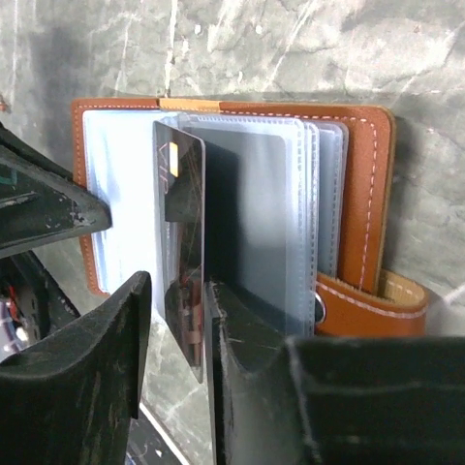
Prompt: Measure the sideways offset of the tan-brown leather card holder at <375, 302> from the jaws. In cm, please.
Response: right by 5.0 cm

